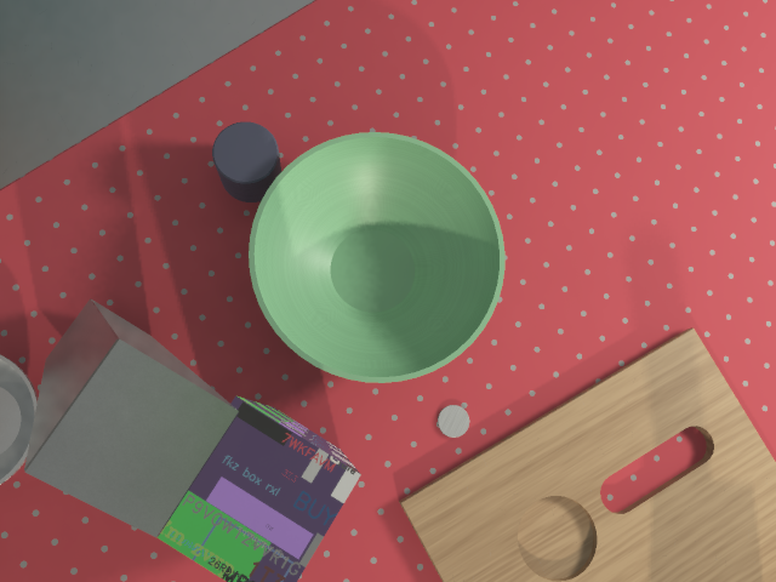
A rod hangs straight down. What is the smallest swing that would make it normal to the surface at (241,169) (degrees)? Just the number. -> 0
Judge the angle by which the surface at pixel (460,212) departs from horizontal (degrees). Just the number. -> 49
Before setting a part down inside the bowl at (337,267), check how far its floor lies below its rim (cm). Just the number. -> 4.6
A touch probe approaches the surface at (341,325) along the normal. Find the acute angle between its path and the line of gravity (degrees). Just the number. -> 38
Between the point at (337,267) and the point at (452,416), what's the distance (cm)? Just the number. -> 11.8
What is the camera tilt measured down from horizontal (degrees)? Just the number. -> 78
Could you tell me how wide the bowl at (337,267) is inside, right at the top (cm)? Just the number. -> 14.1
